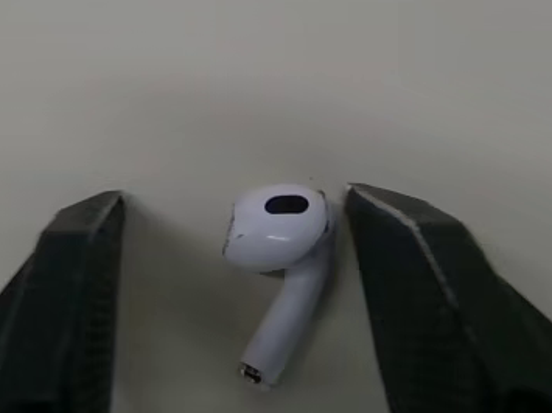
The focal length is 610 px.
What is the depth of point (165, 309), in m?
0.100
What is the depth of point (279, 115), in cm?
11.4
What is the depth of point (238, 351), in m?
0.097
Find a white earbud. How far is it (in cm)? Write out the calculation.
Pixel: (283, 227)
Edge pixels: (271, 386), (282, 186)
Apparent size = sqrt((282 - 271)^2 + (386 - 186)^2) = 200 px
Physical size ≈ 3.2 cm
Depth = focal length * physical size / apparent size = 610 * 3.2 / 200 = 9.8 cm
